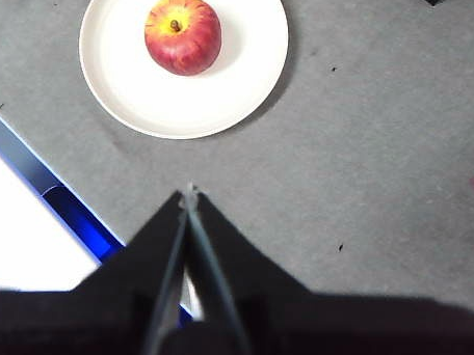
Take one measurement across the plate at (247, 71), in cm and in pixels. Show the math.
Real span: about 20.2 cm
Edge pixels: (79, 42), (288, 42)
Apparent span = 288 - 79 = 209 px
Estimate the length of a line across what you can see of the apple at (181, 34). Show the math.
Real span: about 6.8 cm
Edge pixels: (145, 34), (220, 34)
Apparent span = 220 - 145 = 75 px
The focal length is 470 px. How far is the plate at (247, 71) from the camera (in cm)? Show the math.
Depth = focal length * real span / apparent span = 470 * 20.2 / 209 = 45.4 cm
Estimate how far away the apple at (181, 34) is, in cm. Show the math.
Depth = focal length * real span / apparent span = 470 * 6.8 / 75 = 42.6 cm
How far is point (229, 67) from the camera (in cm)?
45.5
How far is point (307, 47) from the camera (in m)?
0.460
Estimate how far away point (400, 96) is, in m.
0.439
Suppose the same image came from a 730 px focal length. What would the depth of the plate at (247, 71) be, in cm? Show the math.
Depth = focal length * real span / apparent span = 730 * 20.2 / 209 = 70.6 cm
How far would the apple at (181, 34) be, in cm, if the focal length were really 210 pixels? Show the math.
Depth = focal length * real span / apparent span = 210 * 6.8 / 75 = 19.0 cm
